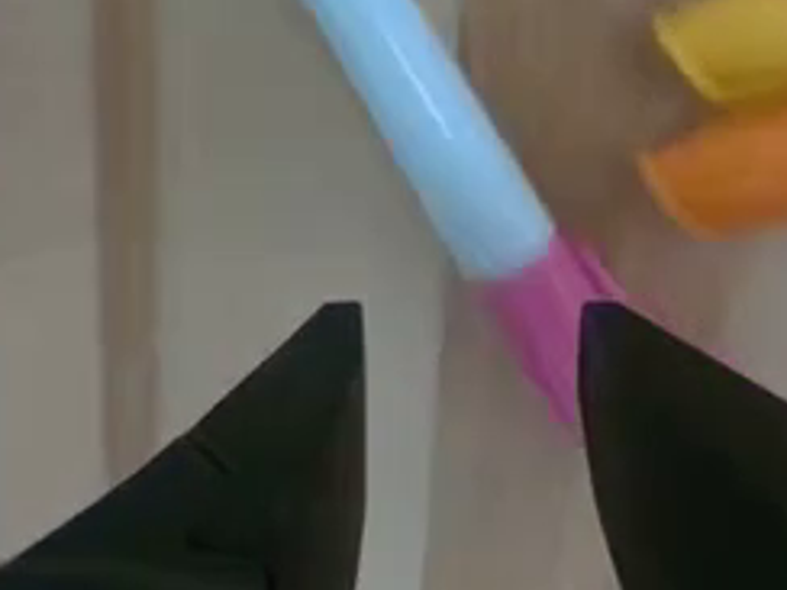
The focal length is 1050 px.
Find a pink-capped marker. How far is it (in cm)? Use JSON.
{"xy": [417, 133], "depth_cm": 12.1}
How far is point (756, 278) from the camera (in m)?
0.133
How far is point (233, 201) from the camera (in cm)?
13.3
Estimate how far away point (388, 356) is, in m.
0.138
